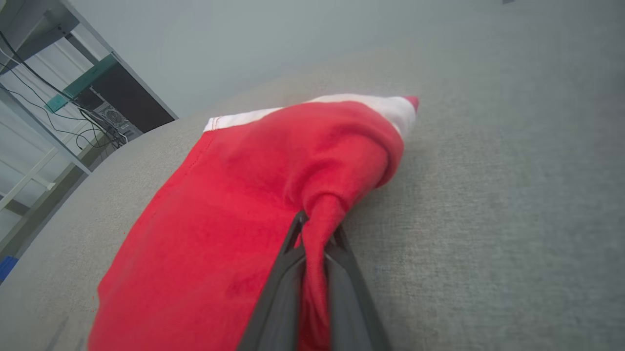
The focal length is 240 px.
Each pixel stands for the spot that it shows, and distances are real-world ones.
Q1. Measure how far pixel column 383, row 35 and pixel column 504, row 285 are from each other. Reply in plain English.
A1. About 59.6 cm.

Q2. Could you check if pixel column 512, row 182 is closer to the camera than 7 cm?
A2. No

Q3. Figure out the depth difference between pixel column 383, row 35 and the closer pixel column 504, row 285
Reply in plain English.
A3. My estimate is 43.7 cm.

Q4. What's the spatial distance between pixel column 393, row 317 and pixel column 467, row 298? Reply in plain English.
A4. approx 3.2 cm

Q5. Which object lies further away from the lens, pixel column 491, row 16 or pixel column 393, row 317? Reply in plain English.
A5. It would be pixel column 491, row 16.

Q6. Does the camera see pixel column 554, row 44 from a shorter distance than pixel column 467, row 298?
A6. No

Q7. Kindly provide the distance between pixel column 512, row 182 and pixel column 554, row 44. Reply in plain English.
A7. About 13.7 cm, straight-line.

